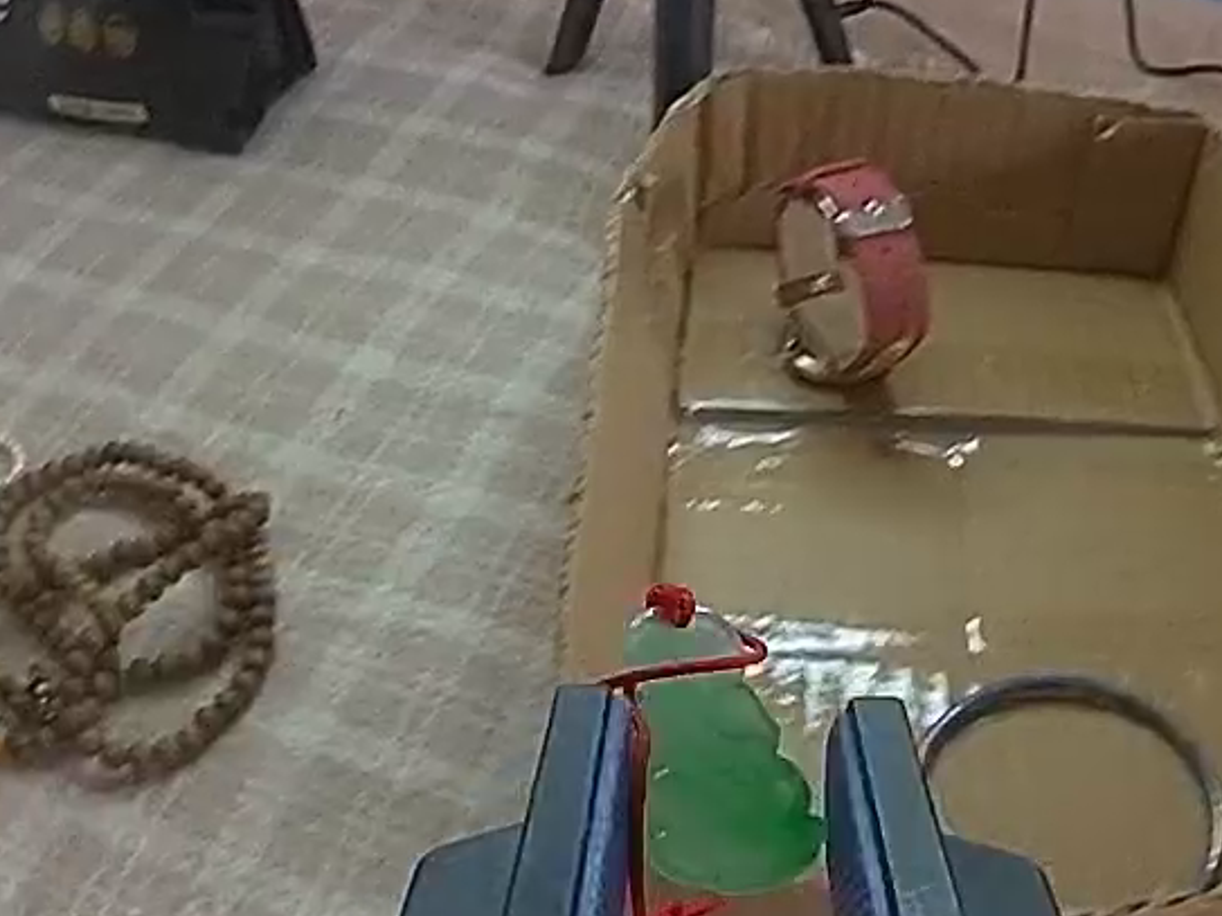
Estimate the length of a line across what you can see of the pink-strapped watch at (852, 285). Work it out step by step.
Real span ≈ 5.9 cm
Edges: (852, 160), (852, 383)
Span in pixels = 383 − 160 = 223 px
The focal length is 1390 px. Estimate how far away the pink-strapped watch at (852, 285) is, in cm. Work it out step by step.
Distance = focal length × real span ÷ span in pixels = 1390 × 5.9 ÷ 223 = 36.8 cm
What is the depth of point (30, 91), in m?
0.491
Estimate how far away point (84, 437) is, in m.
0.369
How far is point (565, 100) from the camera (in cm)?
51.1
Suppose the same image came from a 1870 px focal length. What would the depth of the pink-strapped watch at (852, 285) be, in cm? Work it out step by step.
Distance = focal length × real span ÷ span in pixels = 1870 × 5.9 ÷ 223 = 49.5 cm
